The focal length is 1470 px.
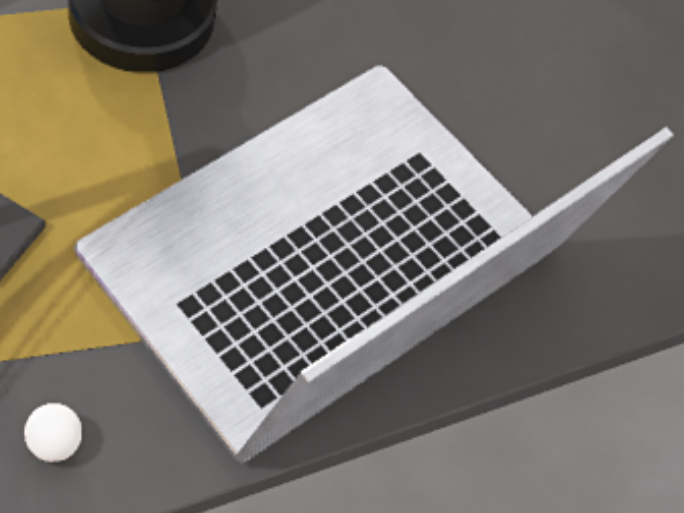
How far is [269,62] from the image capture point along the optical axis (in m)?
1.33

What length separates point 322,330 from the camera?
118.7cm

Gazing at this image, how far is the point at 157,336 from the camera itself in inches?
45.77

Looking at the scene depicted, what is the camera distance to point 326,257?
1224 mm

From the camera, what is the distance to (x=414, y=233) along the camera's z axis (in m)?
1.25

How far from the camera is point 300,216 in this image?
4.068 ft

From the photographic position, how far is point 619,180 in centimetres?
111.2

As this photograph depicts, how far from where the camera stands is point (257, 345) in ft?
3.85

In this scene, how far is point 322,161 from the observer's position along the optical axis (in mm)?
1272
